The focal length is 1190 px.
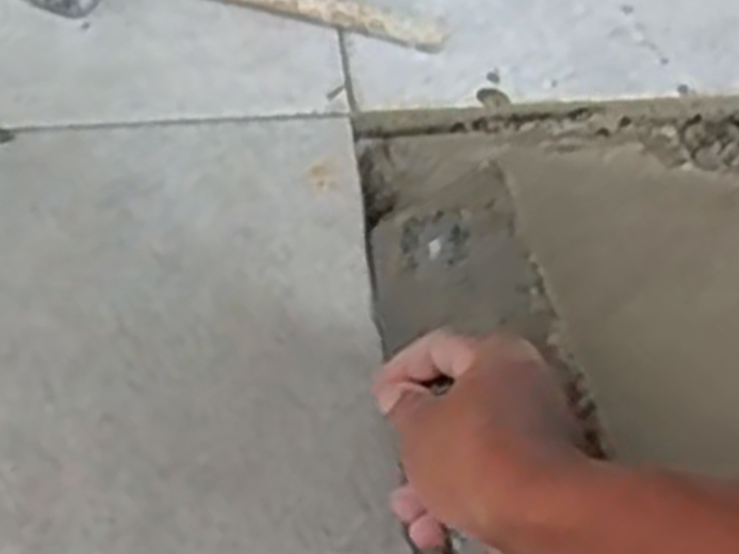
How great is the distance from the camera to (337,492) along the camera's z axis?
61.8 centimetres

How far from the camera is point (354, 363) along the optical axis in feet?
2.206

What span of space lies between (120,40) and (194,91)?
0.245 ft

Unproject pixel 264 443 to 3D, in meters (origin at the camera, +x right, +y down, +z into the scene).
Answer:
(-0.056, 0.089, 0.635)

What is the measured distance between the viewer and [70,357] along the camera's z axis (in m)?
0.666

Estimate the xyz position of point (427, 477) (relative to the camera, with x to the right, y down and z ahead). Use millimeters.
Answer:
(23, 82, 490)

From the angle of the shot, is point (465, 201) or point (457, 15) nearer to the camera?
point (465, 201)

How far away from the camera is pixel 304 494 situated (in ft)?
2.022

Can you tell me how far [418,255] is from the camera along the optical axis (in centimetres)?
69.7

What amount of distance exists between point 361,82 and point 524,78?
113mm

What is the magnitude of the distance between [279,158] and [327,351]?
0.511 feet

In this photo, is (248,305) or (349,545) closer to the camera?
(349,545)

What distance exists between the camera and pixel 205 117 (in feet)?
2.614

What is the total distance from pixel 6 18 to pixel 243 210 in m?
0.257

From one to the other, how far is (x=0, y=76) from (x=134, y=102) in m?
0.100

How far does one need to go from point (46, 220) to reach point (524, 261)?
11.62 inches

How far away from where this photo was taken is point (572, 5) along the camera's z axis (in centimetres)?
89.8

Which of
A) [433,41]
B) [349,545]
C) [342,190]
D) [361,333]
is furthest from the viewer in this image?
[433,41]

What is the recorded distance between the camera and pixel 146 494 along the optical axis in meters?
0.612

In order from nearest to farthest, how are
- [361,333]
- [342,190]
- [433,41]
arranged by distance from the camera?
[361,333], [342,190], [433,41]

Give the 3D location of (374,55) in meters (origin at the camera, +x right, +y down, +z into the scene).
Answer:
(0.002, -0.154, 0.845)

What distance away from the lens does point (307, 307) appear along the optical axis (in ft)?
2.286

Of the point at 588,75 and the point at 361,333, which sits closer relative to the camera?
the point at 361,333
